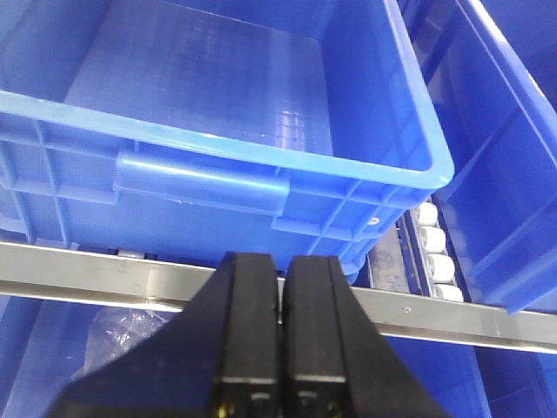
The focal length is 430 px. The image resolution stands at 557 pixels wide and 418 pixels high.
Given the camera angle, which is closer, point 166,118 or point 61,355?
point 166,118

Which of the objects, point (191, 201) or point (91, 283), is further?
point (91, 283)

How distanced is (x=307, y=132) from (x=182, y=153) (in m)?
0.287

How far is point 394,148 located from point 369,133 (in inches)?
2.52

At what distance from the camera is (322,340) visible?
0.083m

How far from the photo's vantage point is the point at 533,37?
2.169ft

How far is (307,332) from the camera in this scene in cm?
8.5

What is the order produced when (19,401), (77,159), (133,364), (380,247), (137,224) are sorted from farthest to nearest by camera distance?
(19,401)
(380,247)
(137,224)
(77,159)
(133,364)

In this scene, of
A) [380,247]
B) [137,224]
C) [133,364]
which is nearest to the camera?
[133,364]

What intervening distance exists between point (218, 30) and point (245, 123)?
0.593 feet

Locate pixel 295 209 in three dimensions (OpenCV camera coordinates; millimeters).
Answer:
(18, 12, 291)

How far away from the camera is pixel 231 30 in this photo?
60.5 centimetres

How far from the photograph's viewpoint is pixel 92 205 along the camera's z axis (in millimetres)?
295

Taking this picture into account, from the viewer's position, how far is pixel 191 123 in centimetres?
46.6

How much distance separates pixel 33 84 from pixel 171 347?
0.363m

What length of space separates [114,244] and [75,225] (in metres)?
0.037

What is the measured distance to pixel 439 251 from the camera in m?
0.447

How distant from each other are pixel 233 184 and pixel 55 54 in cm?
26.1

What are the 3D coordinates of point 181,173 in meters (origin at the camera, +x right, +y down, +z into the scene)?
(-0.052, -0.010, 0.251)

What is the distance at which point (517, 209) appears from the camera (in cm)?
37.0

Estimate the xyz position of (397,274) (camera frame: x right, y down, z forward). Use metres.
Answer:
(0.123, 0.080, 0.416)

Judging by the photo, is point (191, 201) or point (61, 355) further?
point (61, 355)

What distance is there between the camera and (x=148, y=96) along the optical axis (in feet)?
1.566
